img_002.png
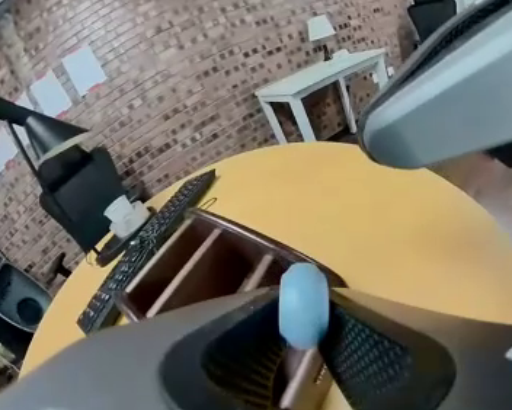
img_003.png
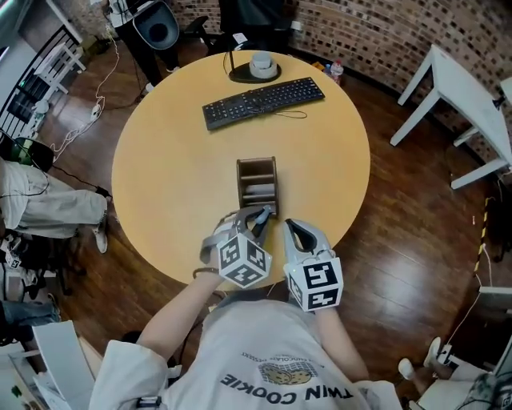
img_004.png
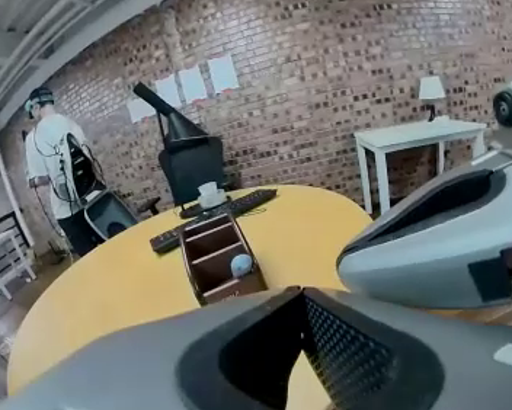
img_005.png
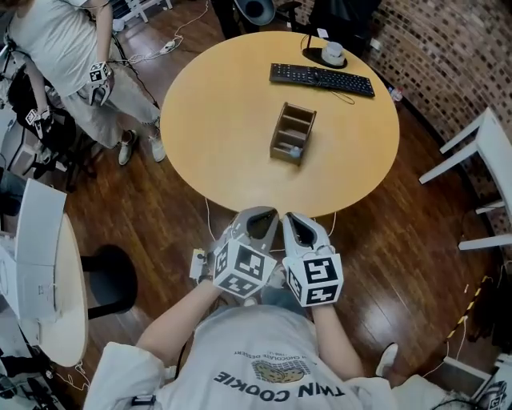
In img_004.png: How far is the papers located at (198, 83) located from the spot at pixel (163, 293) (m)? about 1.836 m
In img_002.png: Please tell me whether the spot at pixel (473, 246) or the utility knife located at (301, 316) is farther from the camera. the spot at pixel (473, 246)
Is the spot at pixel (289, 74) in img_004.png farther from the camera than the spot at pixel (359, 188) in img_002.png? yes
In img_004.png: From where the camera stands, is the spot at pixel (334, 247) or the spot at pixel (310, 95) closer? the spot at pixel (334, 247)
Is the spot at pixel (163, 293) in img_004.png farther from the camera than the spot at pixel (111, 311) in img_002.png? yes
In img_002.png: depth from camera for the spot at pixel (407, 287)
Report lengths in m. about 0.169 m
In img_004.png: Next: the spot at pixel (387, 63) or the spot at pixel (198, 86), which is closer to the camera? the spot at pixel (387, 63)
